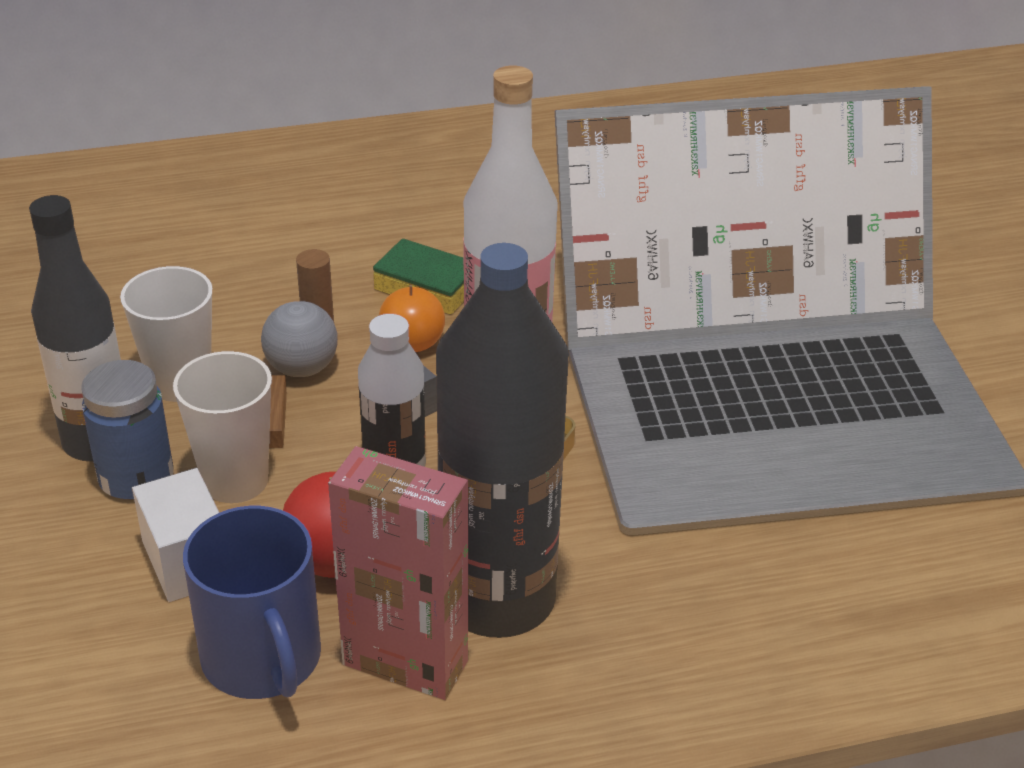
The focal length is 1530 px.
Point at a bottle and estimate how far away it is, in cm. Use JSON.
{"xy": [392, 393], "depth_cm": 118.9}
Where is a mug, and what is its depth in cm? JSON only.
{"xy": [259, 621], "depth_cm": 102.8}
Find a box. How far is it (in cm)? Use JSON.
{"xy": [401, 570], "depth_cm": 101.2}
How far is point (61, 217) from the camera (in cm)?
113.4
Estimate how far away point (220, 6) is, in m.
3.485
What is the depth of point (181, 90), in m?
3.184
